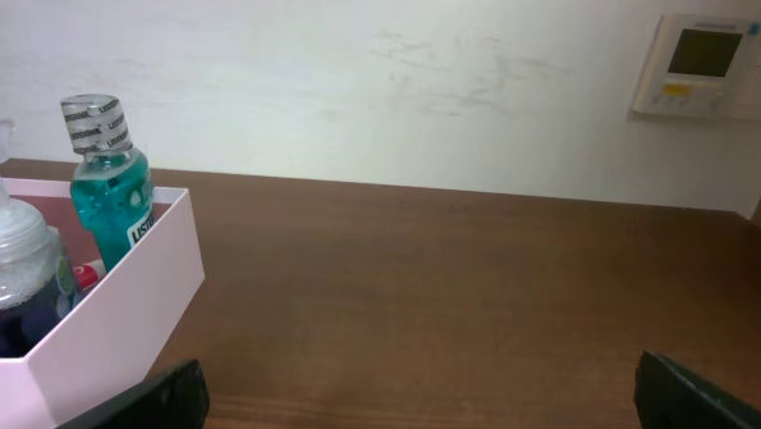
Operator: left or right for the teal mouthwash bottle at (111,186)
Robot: Left, as far as I can tell.
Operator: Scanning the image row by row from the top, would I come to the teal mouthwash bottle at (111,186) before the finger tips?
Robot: Yes.
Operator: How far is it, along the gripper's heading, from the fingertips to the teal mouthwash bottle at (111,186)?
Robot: 18.0 centimetres ahead.
